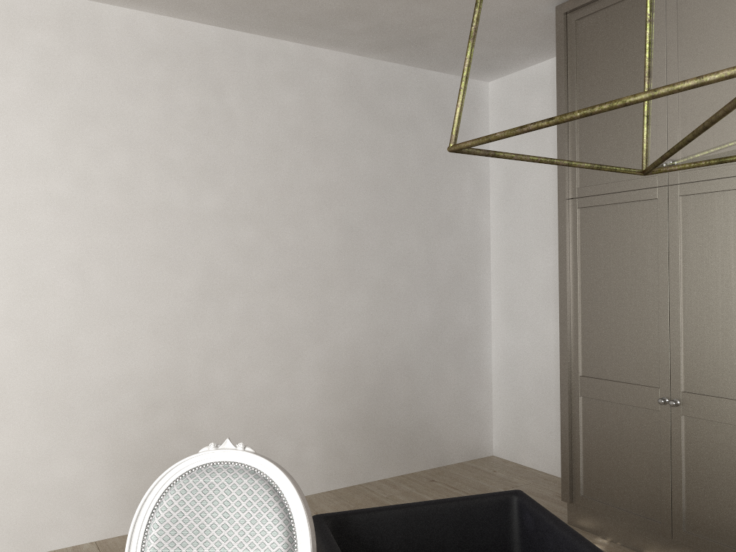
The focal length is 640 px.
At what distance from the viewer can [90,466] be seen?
2.79m

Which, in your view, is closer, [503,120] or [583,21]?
[583,21]

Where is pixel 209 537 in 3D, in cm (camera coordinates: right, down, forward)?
(-29, 49, 118)

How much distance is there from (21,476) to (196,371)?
83cm

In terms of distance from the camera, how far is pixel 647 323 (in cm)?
257

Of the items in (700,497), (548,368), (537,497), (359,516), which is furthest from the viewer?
(548,368)

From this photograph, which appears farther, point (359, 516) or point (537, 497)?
point (537, 497)

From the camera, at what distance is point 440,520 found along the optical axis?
156 centimetres

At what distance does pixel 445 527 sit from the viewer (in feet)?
5.13

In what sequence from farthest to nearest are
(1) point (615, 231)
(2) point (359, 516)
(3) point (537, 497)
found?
(3) point (537, 497), (1) point (615, 231), (2) point (359, 516)

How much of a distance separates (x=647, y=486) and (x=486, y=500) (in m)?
1.31

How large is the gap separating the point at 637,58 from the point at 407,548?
2120 millimetres

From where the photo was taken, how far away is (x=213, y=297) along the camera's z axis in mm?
3087

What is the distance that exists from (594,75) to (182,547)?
97.8 inches

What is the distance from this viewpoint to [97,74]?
281 centimetres

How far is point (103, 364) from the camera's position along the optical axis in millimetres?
2817

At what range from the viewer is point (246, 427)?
317cm

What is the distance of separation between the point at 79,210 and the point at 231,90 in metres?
0.93

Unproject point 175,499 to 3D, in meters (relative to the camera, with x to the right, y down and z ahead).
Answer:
(-0.36, 0.42, 1.20)

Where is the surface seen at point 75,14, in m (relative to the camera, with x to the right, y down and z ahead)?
(-1.27, -1.13, 2.77)

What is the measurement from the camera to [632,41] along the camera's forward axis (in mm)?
2612

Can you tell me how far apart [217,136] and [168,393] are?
4.10ft
